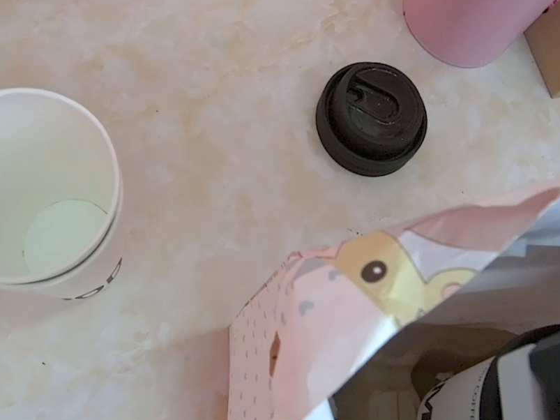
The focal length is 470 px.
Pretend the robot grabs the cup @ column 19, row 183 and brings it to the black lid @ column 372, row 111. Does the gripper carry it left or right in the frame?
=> right
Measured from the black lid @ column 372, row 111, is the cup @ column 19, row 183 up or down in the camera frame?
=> down
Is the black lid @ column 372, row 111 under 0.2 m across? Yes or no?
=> yes
